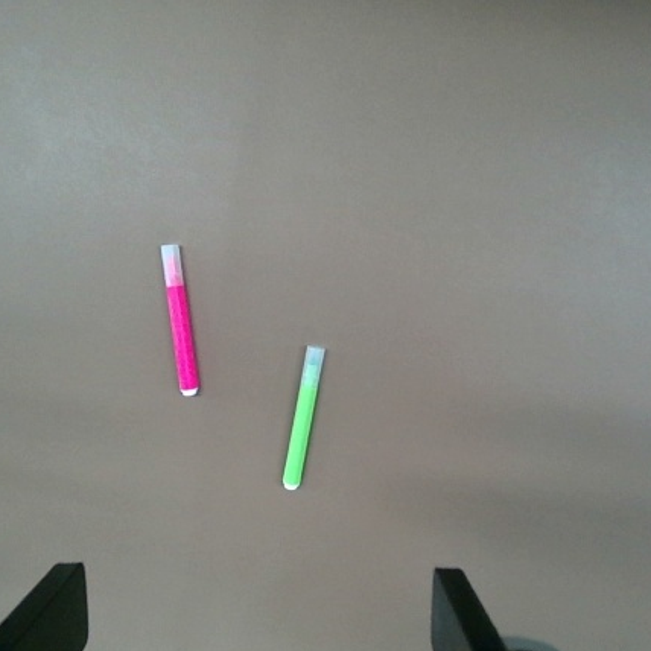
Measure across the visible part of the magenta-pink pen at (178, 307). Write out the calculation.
Physical size ≈ 13.2 cm
Opposite edges: (170, 245), (190, 396)
Apparent size = √((190 − 170)² + (396 − 245)²) = 152 px
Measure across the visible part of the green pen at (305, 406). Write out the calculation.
Physical size ≈ 13.3 cm
Opposite edges: (290, 489), (316, 347)
Apparent size = √((316 − 290)² + (489 − 347)²) = 144 px
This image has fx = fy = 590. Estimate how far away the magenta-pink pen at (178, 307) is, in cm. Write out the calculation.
Distance from the camera = focal length × physical size / apparent size = 590 × 13.2 / 152 = 51.2 cm
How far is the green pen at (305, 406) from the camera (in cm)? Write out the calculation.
Distance from the camera = focal length × physical size / apparent size = 590 × 13.3 / 144 = 54.5 cm
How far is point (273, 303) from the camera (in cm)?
51.3
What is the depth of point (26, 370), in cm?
54.1
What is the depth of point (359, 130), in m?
0.482
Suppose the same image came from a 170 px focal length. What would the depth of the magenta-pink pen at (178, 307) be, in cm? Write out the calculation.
Distance from the camera = focal length × physical size / apparent size = 170 × 13.2 / 152 = 14.8 cm
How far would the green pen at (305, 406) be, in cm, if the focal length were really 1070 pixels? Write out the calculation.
Distance from the camera = focal length × physical size / apparent size = 1070 × 13.3 / 144 = 98.8 cm
